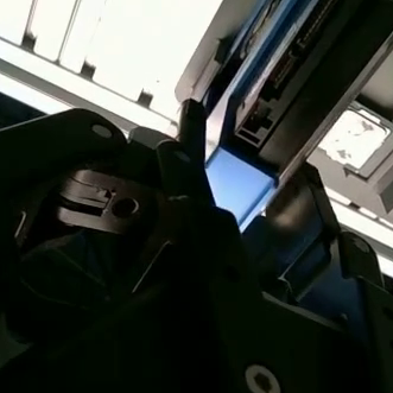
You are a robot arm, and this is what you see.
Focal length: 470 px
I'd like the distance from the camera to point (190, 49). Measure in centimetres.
approximately 27.7 centimetres

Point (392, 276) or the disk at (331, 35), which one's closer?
the disk at (331, 35)

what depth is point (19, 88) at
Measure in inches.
approximately 11.9 inches

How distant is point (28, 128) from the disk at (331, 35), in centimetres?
approximately 7.6 centimetres

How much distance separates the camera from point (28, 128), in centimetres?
approximately 9.6 centimetres

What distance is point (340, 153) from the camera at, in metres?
approximately 0.279 metres

